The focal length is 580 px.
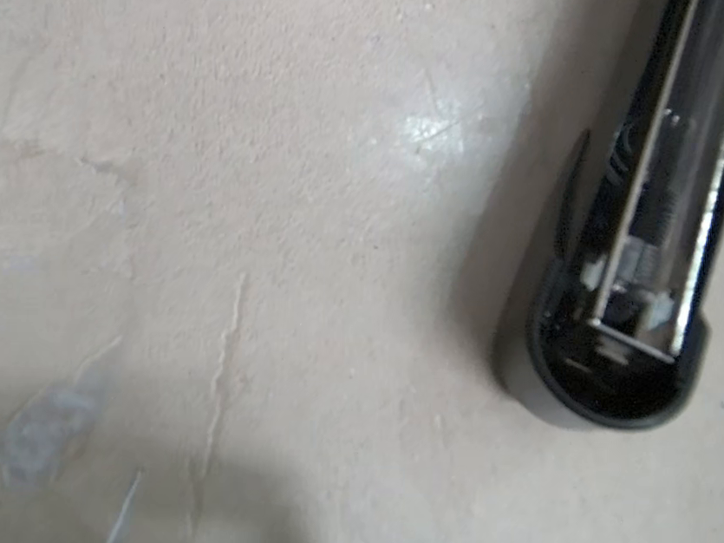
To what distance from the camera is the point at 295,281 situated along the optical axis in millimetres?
118

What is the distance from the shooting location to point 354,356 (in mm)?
120

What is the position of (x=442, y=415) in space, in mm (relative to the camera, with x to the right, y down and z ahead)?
(15, 27, 126)

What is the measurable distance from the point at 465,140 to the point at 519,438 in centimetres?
6.2

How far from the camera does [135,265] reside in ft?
0.34

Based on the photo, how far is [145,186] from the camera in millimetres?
108

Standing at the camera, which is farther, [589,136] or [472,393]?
[589,136]

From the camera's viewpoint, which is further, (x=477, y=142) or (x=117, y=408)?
(x=477, y=142)

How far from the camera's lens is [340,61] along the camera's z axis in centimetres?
13.2

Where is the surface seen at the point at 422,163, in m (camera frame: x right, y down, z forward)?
(0.012, -0.023, 0.135)

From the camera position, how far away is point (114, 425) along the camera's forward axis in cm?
9.8

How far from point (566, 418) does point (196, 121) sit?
0.09 m

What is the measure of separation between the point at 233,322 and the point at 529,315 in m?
0.06

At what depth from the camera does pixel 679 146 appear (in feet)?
0.44

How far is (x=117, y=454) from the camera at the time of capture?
0.10 metres

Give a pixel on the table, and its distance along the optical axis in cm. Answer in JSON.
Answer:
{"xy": [428, 128], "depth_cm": 13.8}

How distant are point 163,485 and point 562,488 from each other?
0.08 meters

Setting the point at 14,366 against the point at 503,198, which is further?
the point at 503,198
